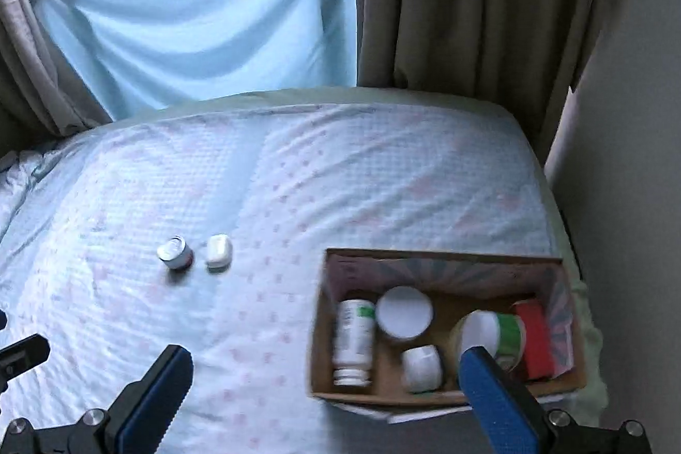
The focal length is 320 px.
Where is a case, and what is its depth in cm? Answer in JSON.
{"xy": [218, 252], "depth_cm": 44.6}
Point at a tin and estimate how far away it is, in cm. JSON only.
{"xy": [175, 253], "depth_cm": 43.3}
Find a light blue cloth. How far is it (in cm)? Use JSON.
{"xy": [199, 10], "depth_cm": 65.4}
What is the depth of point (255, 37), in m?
0.73
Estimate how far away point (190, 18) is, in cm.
67.4
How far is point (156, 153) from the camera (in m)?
0.61
